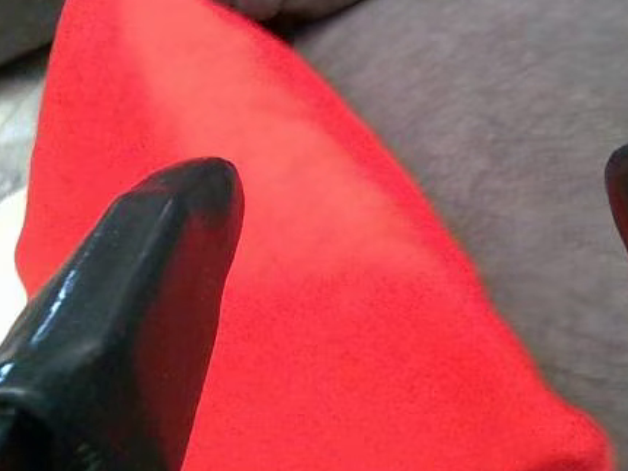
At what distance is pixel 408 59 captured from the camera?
283mm

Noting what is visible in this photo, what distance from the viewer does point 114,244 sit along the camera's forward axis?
69mm

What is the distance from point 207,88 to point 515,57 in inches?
5.47

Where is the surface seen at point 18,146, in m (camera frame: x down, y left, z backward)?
(-0.143, 0.472, -0.952)

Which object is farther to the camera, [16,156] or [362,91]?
[16,156]

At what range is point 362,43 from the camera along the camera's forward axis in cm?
30.1

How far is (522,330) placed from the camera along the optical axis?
21.1cm

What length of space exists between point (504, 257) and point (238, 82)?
5.31 inches

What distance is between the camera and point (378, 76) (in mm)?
286

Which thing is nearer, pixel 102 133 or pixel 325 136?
pixel 325 136

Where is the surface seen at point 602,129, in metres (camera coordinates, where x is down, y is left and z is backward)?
(-0.043, -0.115, -0.228)

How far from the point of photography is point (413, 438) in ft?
0.589

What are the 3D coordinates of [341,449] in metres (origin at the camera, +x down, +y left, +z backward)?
(0.068, -0.009, -0.193)

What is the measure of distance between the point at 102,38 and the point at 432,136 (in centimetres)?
18.6

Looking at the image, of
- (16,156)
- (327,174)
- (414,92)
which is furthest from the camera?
(16,156)

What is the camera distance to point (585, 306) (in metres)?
0.205

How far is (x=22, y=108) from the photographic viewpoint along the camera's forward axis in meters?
0.996

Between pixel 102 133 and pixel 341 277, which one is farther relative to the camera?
pixel 102 133

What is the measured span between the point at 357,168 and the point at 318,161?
1.6 centimetres

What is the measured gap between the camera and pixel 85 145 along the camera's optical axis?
1.065 ft

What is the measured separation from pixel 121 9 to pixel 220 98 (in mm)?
100

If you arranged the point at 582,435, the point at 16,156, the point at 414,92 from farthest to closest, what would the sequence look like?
the point at 16,156 > the point at 414,92 > the point at 582,435

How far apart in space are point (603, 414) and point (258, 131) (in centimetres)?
16.1
